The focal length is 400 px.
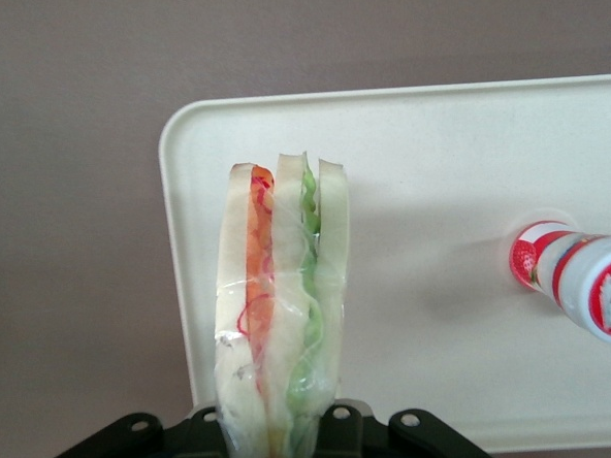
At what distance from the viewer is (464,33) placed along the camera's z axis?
253 mm

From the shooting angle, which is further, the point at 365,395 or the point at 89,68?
the point at 365,395

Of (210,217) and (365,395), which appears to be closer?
(210,217)

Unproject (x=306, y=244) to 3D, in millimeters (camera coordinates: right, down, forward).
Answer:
(0, 5, 135)

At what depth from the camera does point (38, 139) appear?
271 mm

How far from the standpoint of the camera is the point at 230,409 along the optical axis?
0.108 m

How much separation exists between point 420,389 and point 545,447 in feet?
0.351

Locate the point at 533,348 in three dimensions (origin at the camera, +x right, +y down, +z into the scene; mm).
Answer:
(167, 88, 288)

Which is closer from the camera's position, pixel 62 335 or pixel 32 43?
pixel 32 43

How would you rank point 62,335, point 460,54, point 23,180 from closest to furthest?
point 460,54 → point 23,180 → point 62,335

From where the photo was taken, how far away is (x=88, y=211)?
280mm

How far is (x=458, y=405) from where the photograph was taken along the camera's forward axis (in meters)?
0.298

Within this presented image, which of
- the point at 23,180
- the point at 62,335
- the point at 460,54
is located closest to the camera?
the point at 460,54

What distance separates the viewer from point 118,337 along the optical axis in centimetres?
29.7

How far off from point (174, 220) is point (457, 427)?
0.260m

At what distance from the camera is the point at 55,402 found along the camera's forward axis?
12.11 inches

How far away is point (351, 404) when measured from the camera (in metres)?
0.122

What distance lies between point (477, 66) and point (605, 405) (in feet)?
0.879

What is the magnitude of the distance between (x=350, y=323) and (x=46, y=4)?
28.8 cm

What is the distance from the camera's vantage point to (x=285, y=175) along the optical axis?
151 mm

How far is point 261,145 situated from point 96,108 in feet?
0.368

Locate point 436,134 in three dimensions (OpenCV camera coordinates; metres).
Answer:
(0.086, -0.062, 0.262)

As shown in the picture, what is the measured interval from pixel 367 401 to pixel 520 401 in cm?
11.6
